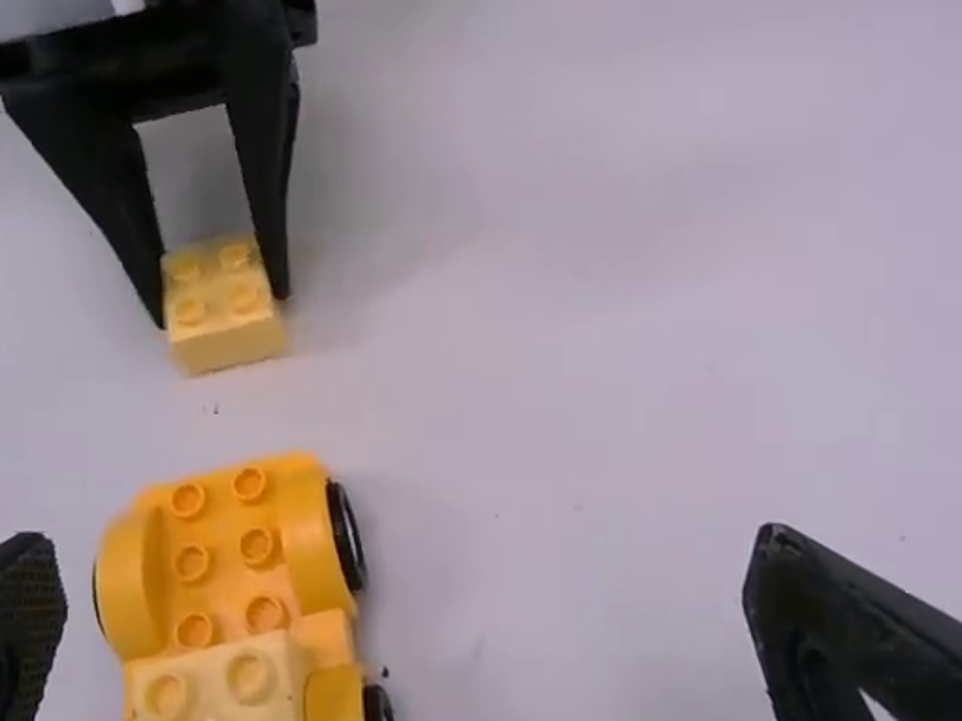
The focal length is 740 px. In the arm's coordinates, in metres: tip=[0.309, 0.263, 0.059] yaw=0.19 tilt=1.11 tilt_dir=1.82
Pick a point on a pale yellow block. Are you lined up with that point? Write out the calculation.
Pale yellow block: pixel (215, 699)
Where the gripper would land if lowered straight down: (452, 701)
Offset right in the image ≈ -0.044 m
Offset up in the image ≈ -0.005 m
Image right, in the arm's axes = (cos(yaw), sin(yaw)) = (cos(0.19), sin(0.19)) = (0.982, 0.189)
Image up, in the arm's axes = (-sin(yaw), cos(yaw)) = (-0.189, 0.982)
Move = offset right × image right + offset up × image up = -0.044 × (0.982, 0.189) + (-0.005) × (-0.189, 0.982) = (-0.042, -0.013) m
Target = tip + move = (0.309, 0.263) + (-0.042, -0.013) = (0.267, 0.250) m
Distance to move = √((-0.042)² + (-0.013)²) = 0.044 m
Lined up (within 0.02 m)? 0.044 ≥ 0.02, so no
